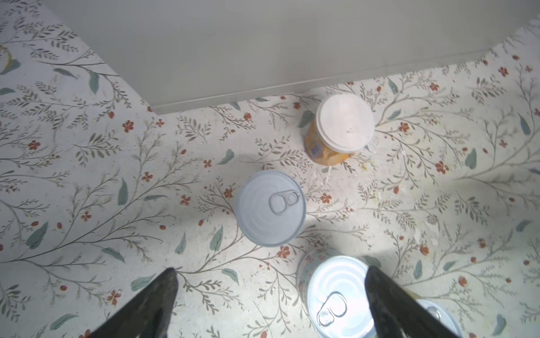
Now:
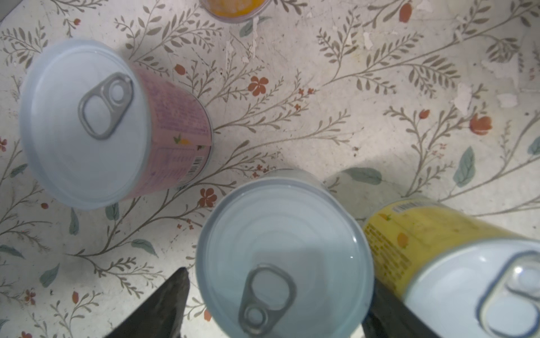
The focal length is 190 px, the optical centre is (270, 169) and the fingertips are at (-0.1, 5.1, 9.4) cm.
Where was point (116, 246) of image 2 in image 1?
[208, 270]
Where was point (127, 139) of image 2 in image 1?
[290, 218]
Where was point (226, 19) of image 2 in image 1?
[318, 162]
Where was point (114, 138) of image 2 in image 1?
[283, 216]
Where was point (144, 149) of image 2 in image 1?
[297, 225]
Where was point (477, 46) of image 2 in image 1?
[423, 214]
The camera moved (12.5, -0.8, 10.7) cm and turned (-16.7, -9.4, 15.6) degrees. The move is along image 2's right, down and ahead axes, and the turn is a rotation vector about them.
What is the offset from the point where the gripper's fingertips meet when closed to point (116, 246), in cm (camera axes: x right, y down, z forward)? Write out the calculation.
In image 1: (208, 270)
Lens distortion: small
Corrected for the turn = (208, 270) rotated by (16.7, 9.4, -15.6) degrees = (264, 213)
Shift in x = 264 − 116 = 148 px
Pixels from centre = 264 − 270 = -6 px
Depth = (focal length × move right − pixels from centre × move ahead) / shift = (190 × 12.5 − (-6) × 10.7) / 148 = (2375 − (-64.2)) / 148 = 2439.2 / 148 = 16.5 cm
Right of the camera ≈ -13.5 cm
Down from the camera ≈ 6.3 cm
From the fingertips = (right, down, depth) − fingertips = (-13.5, 6.3, 16.5) − (-0.1, 5.1, 9.4) = (-13.4, 1.2, 7.1) cm
Is that point where the fingertips would close? no
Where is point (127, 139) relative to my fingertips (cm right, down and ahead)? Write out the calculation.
In image 1: (290, 218)
Lens distortion: small
Corrected for the turn = (290, 218) rotated by (16.7, 9.4, -15.6) degrees = (326, 151)
Shift in x = 326 − 127 = 199 px
Pixels from centre = 326 − 270 = 56 px
Depth = (focal length × move right − pixels from centre × move ahead) / shift = (190 × 12.5 − 56 × 10.7) / 199 = (2375 − 599.2) / 199 = 1775.8 / 199 = 8.9 cm
Right of the camera = (x − centre x) × depth / focal length = (127 − 270) × 8.9 / 190 = -6.7 cm
Down from the camera = (y − centre y) × depth / focal length = (139 − 169) × 8.9 / 190 = -1.4 cm
From the fingertips = (right, down, depth) − fingertips = (-6.7, -1.4, 8.9) − (-0.1, 5.1, 9.4) = (-6.6, -6.5, -0.5) cm
Is that point where the fingertips would close? no
